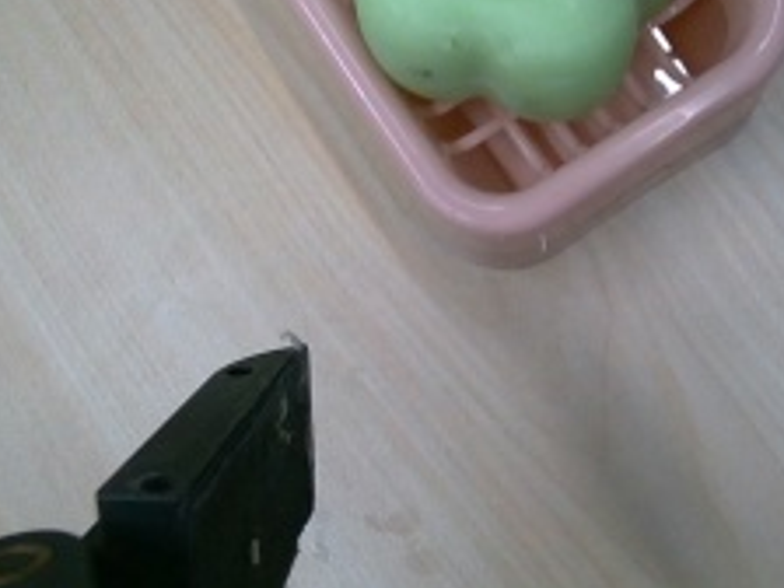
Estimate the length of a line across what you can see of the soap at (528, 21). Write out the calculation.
True size ≈ 5.2 cm
Endpoints: (358, 21), (649, 21)
Size in the image = 649 − 358 = 291 px
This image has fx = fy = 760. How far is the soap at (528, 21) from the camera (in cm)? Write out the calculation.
Depth = focal length × true size ÷ size in the image = 760 × 5.2 ÷ 291 = 13.6 cm
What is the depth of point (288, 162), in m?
0.181
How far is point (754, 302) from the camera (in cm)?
17.2
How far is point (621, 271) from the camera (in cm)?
17.4
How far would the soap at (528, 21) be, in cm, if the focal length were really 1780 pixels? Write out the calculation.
Depth = focal length × true size ÷ size in the image = 1780 × 5.2 ÷ 291 = 31.8 cm
